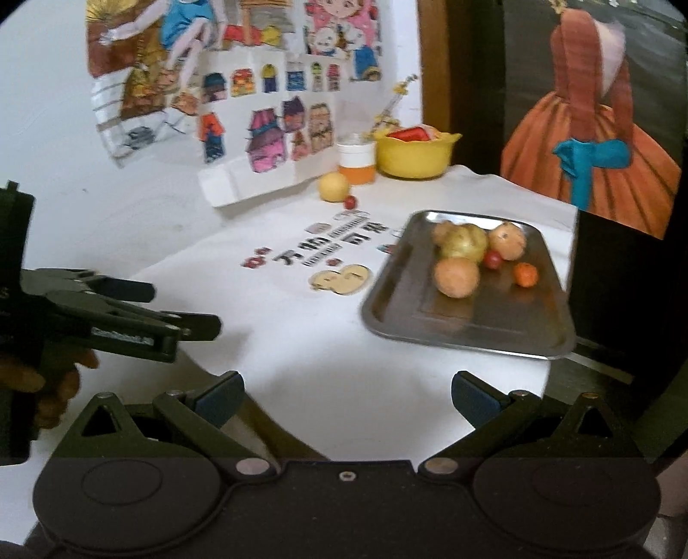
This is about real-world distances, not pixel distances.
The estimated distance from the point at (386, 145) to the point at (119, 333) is 63 cm.
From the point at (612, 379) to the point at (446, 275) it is 114 cm.
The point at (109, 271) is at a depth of 37 cm.
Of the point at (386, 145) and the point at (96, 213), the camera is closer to the point at (96, 213).
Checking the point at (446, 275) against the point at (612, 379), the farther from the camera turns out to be the point at (612, 379).
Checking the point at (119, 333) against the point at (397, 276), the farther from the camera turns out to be the point at (397, 276).
